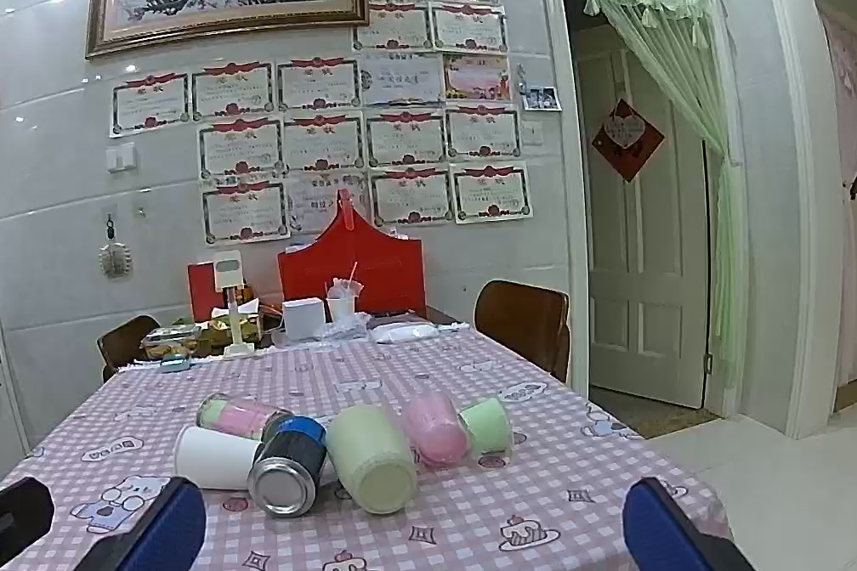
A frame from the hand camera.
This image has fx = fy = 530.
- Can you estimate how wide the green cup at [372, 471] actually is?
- 70 millimeters
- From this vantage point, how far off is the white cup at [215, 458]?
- 502 millimeters
